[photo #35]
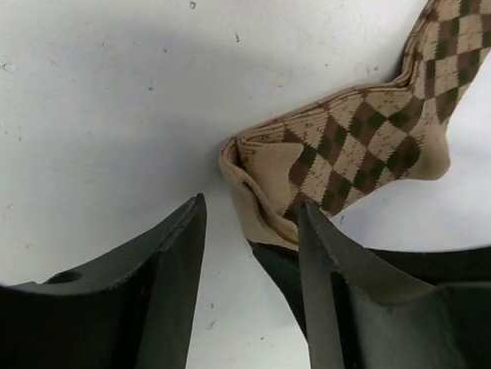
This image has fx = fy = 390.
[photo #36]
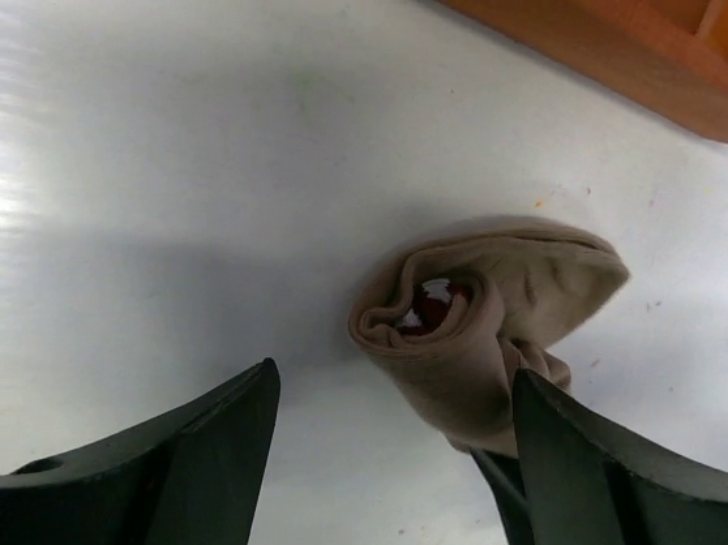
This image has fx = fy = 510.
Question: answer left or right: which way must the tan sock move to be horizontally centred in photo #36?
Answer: left

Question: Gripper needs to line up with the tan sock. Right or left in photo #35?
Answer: right

